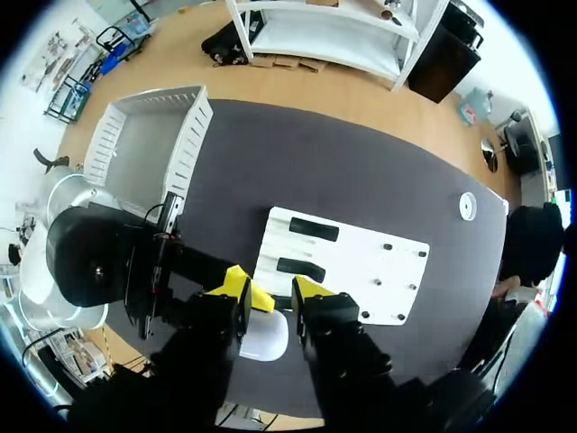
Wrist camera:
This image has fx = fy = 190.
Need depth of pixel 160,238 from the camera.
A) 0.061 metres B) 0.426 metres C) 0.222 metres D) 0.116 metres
D
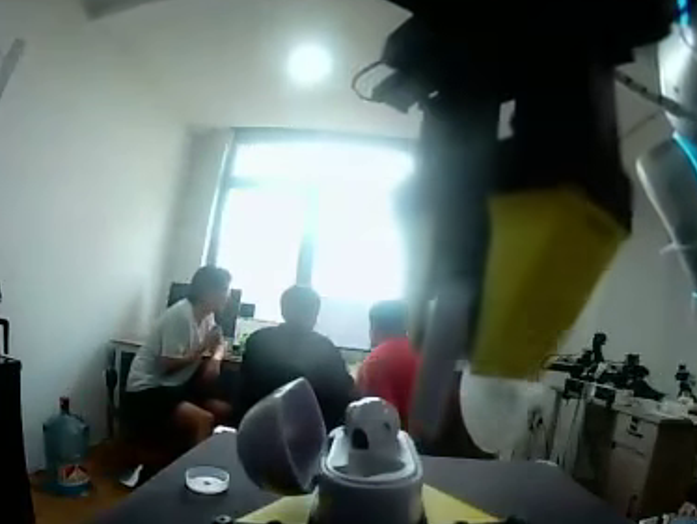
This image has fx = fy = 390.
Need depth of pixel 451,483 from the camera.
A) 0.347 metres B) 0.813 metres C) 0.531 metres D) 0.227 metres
C
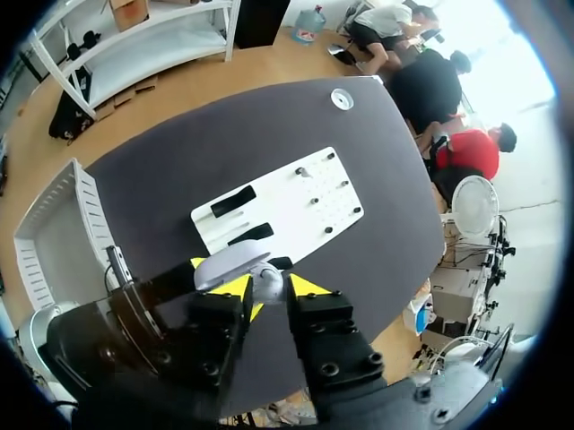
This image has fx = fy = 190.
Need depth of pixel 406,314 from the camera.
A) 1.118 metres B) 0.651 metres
A
